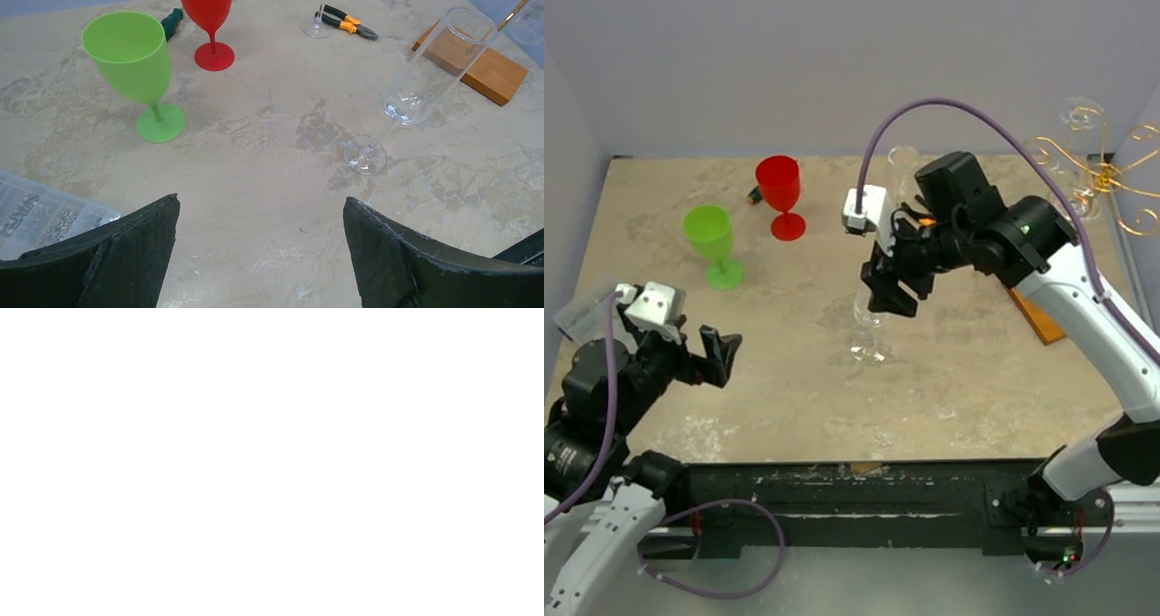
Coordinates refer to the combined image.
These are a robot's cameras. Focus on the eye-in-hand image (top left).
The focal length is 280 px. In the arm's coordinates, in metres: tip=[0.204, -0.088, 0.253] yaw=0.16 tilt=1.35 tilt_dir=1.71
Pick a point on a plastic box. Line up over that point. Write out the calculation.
Plastic box: at (39, 208)
Going straight down, the gripper lands at: (251, 264)
Gap right in the image: about -0.256 m
Gap up in the image: about 0.053 m
Image right, in the arm's axes = (cos(yaw), sin(yaw)) = (cos(0.16), sin(0.16)) = (0.987, 0.159)
Image up, in the arm's axes = (-sin(yaw), cos(yaw)) = (-0.159, 0.987)
Move = gap right * image right + gap up * image up = -0.256 * (0.987, 0.159) + 0.053 * (-0.159, 0.987) = (-0.261, 0.012) m
Goal = tip + move = (0.204, -0.088) + (-0.261, 0.012) = (-0.057, -0.076) m
Distance to move = sqrt((-0.261)^2 + 0.012^2) = 0.261 m
Lined up to begin with (within 0.02 m)? 0.261 >= 0.02, so no
